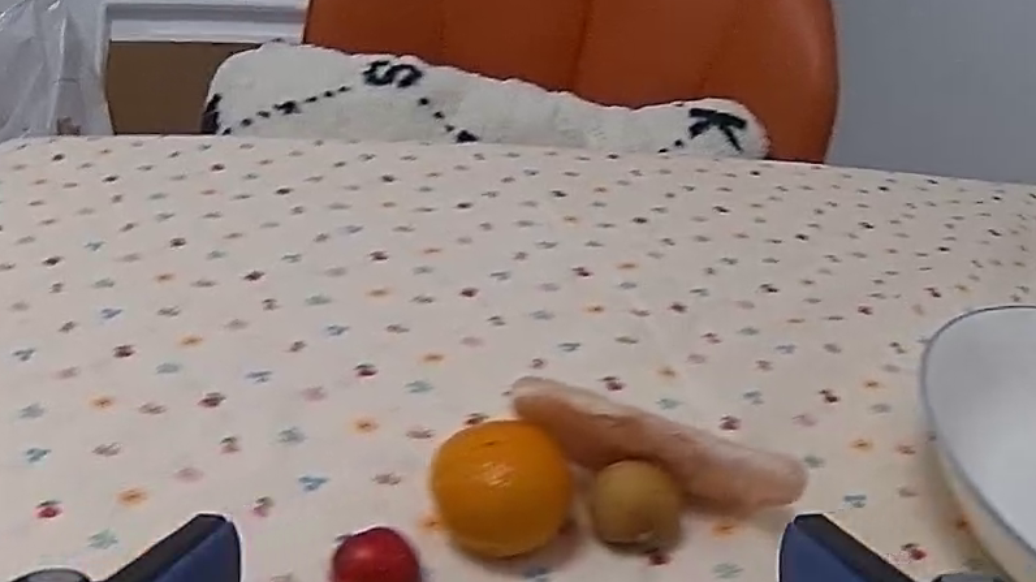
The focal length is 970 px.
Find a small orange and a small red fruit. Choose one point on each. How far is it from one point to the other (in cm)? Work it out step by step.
Small orange: at (499, 477), depth ≈ 25.5 cm
Small red fruit: at (376, 570), depth ≈ 23.3 cm
Offset in the image plane ≈ 3.6 cm
Depth offset = 25.5 - 23.3 = 2.2 cm
Straight-line distance = sqrt(offset in the image plane^2 + depth offset^2) = sqrt(3.6^2 + 2.2^2) = 4.2 cm
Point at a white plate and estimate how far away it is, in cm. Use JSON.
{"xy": [1034, 401], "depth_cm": 34.9}
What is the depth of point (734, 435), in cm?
33.0
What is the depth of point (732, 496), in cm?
28.1
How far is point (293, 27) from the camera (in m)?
1.64
